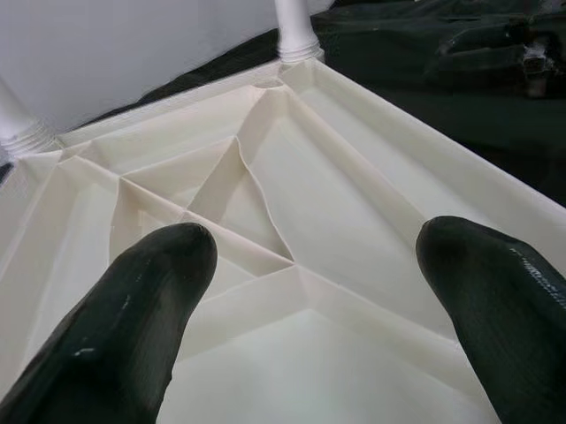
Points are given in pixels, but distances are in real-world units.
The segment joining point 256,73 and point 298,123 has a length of 11.5 cm.
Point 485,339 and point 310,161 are 19.3 cm apart.
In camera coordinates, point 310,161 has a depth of 25.6 cm.
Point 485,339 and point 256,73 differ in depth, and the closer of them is point 485,339.
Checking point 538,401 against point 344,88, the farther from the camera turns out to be point 344,88.
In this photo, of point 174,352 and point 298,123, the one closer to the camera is point 174,352.
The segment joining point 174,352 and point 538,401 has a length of 6.9 cm.
